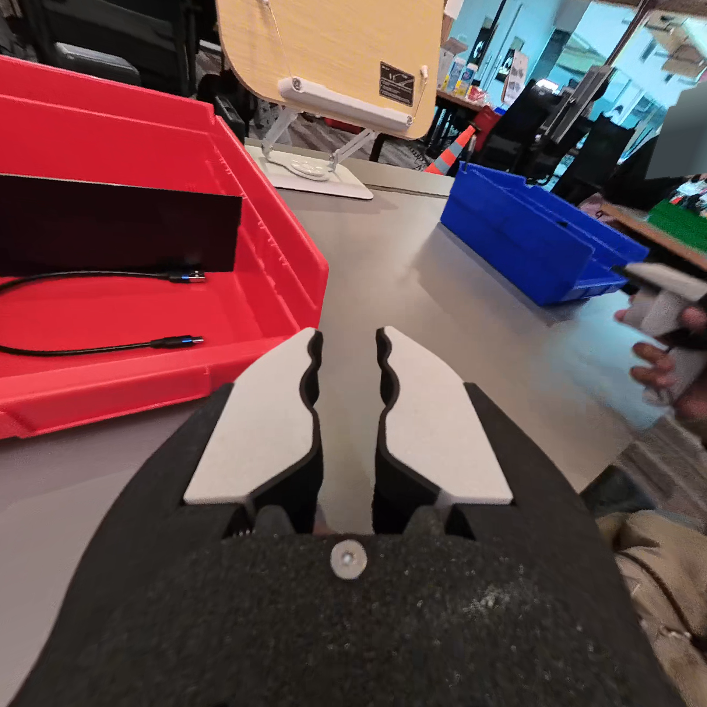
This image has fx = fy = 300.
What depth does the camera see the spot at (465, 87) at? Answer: approx. 247.7 cm
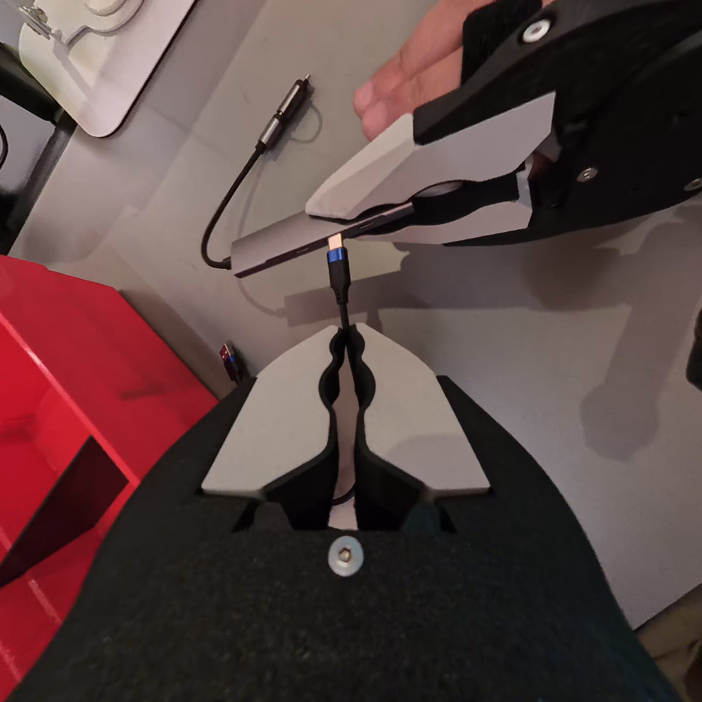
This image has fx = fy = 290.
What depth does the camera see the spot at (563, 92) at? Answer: approx. 8.3 cm
